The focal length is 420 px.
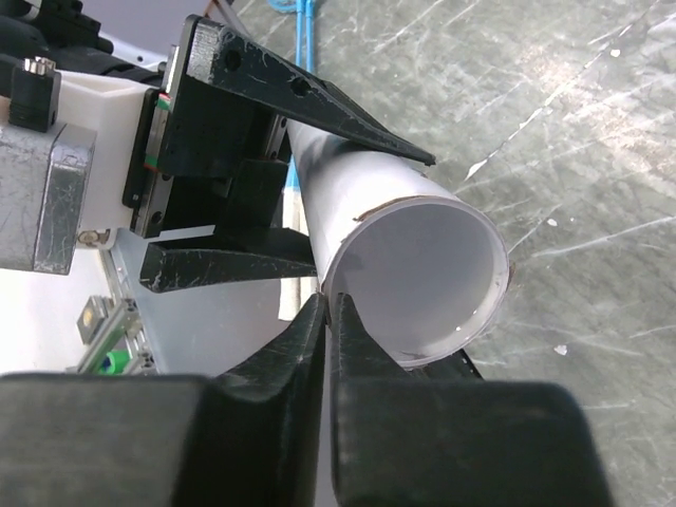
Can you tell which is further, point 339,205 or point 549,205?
point 549,205

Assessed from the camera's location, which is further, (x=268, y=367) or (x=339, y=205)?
(x=339, y=205)

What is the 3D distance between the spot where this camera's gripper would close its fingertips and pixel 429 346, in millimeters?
47

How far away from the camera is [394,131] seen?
0.46 m

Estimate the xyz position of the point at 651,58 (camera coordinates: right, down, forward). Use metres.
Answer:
(0.234, -0.148, 0.315)

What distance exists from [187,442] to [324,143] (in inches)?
7.96

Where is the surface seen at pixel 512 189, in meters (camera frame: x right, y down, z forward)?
(0.151, -0.056, 0.374)

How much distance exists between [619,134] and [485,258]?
25.7 cm

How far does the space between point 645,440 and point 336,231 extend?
1.017 feet

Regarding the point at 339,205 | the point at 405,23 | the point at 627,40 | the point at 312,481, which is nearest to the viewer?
the point at 312,481

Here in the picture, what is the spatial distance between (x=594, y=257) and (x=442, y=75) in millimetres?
230

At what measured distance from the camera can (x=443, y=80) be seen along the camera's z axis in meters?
0.42

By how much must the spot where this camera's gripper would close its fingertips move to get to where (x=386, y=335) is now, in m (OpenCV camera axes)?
(0.021, 0.014, 0.013)

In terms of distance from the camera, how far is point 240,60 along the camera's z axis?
0.16 meters

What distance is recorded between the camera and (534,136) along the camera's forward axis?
364 millimetres

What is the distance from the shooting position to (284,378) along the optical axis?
74 mm

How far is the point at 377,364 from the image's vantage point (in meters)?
0.08

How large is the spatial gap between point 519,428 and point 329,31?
57.6 centimetres

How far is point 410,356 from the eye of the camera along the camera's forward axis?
6.40 inches

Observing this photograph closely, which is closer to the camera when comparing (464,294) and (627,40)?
(464,294)

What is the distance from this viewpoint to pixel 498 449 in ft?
0.10

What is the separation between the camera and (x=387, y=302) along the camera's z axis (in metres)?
0.16

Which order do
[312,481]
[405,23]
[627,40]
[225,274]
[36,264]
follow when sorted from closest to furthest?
[312,481] → [36,264] → [225,274] → [627,40] → [405,23]

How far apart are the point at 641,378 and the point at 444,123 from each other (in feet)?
0.92

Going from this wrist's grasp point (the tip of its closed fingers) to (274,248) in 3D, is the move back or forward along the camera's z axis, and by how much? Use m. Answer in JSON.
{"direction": "forward", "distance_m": 0.066}

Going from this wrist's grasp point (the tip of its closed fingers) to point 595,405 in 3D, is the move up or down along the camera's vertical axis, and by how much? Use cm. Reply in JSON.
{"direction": "down", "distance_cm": 10.3}

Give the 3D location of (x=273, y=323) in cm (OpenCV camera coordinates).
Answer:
(-9.7, 9.6, 55.2)
